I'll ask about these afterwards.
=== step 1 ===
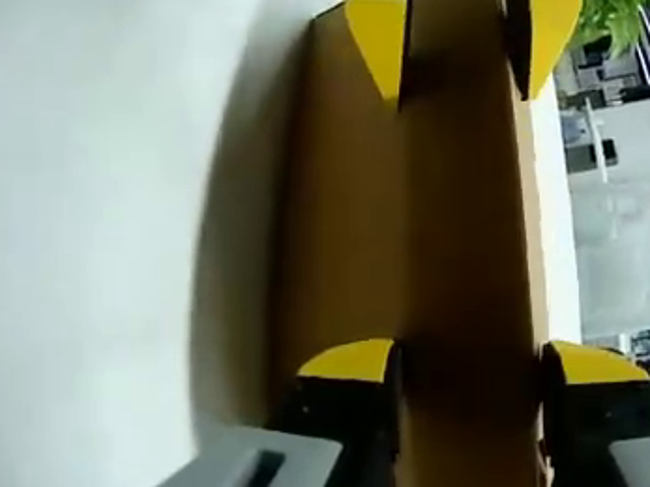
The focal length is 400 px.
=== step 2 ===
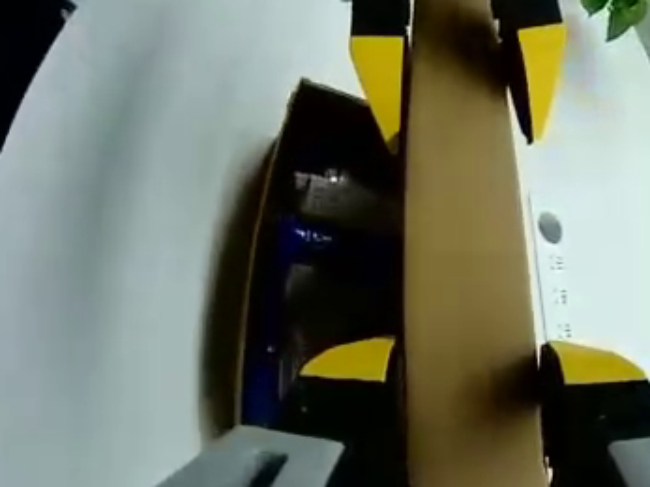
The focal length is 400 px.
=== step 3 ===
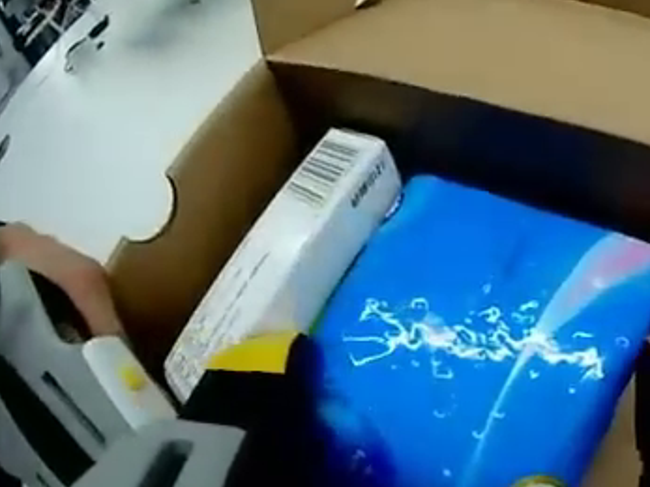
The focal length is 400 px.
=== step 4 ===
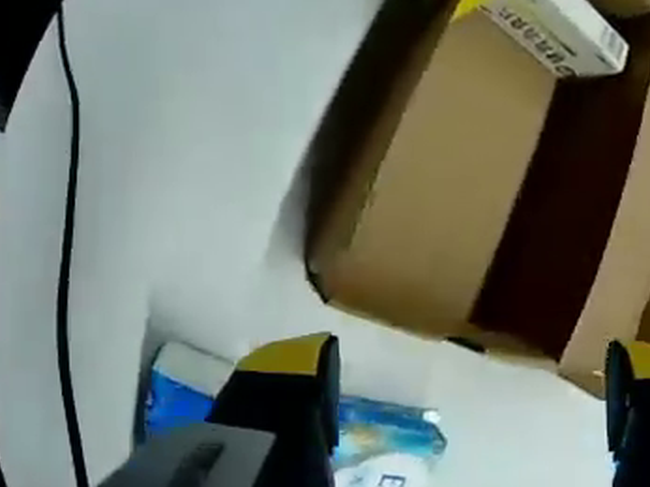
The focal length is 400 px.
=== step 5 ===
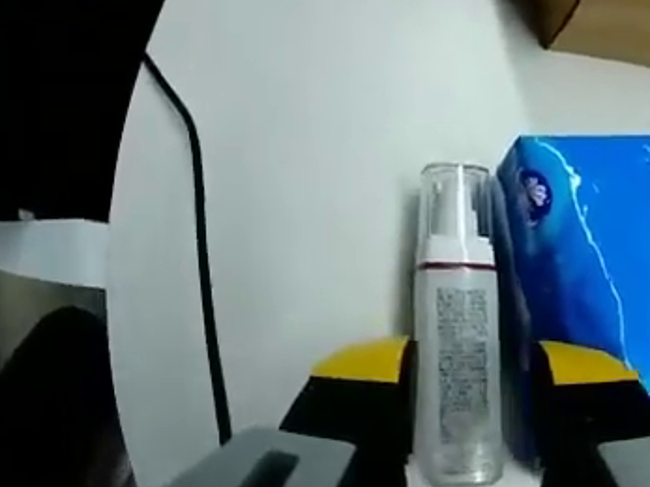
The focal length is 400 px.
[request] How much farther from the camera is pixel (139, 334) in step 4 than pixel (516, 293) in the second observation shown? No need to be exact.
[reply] 15cm
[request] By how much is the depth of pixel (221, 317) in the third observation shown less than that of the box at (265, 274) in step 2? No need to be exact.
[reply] 13cm
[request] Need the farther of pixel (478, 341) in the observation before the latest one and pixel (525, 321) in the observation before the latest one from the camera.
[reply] Pixel (525, 321) in the observation before the latest one
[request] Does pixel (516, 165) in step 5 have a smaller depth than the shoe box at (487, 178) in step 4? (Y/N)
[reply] Y
